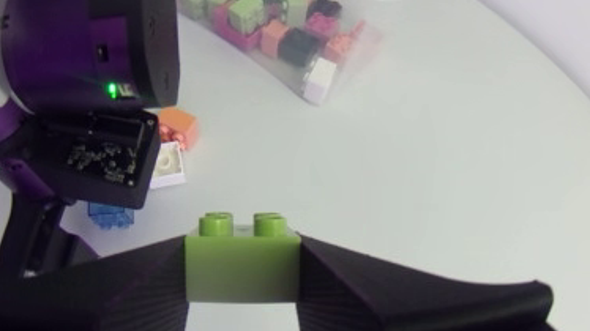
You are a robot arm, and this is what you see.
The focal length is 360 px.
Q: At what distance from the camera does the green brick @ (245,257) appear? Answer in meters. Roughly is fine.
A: 0.09 m
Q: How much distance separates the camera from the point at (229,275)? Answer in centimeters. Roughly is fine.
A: 9 cm
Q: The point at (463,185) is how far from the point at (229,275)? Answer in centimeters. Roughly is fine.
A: 32 cm
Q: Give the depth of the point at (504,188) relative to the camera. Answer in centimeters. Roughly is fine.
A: 35 cm
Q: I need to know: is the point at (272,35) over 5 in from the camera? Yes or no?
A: Yes
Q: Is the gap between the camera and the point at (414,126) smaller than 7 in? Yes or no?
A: No
